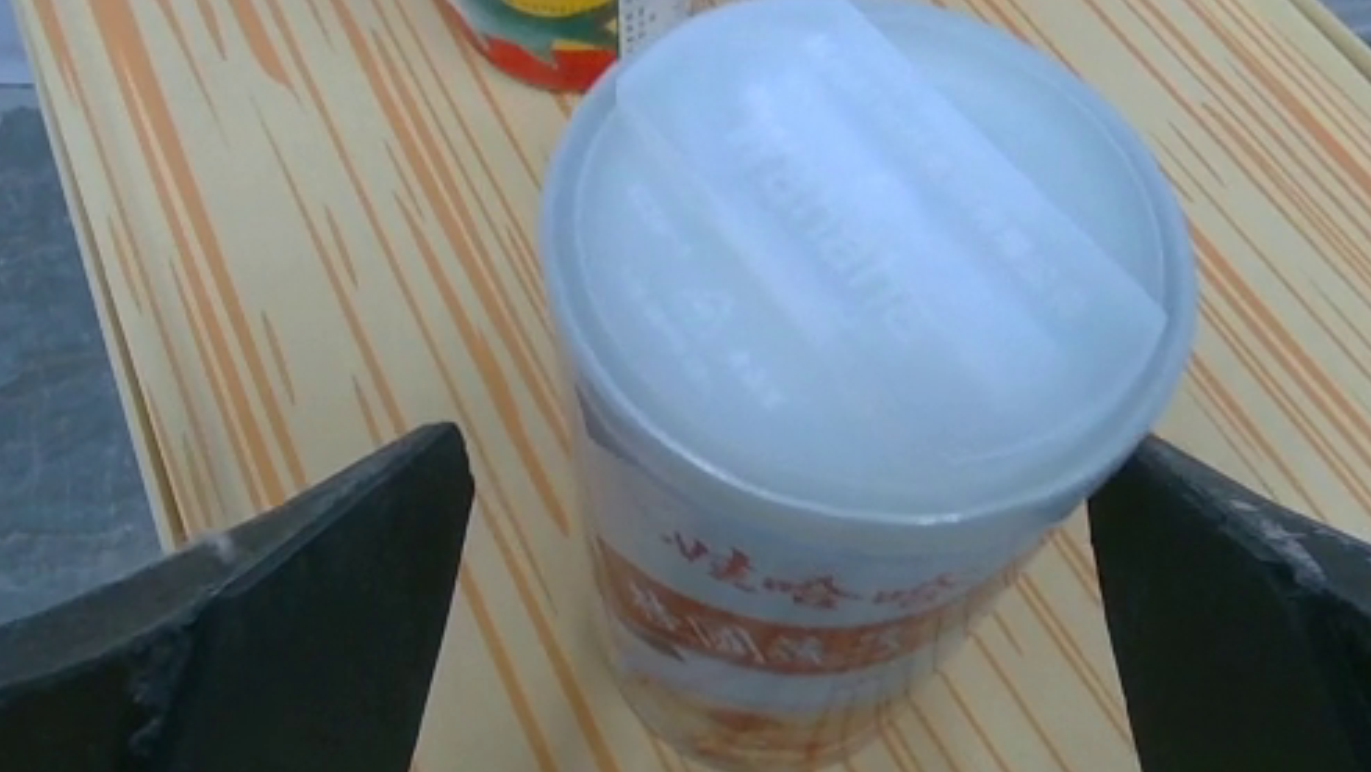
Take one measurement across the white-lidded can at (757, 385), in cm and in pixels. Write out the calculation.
Actual size ≈ 8.2 cm
Edges: (594, 566), (1051, 62)
Size in the image = √((1051 − 594)² + (566 − 62)²) = 680 px
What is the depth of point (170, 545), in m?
0.199
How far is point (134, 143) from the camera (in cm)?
24.2
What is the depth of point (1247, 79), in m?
0.284
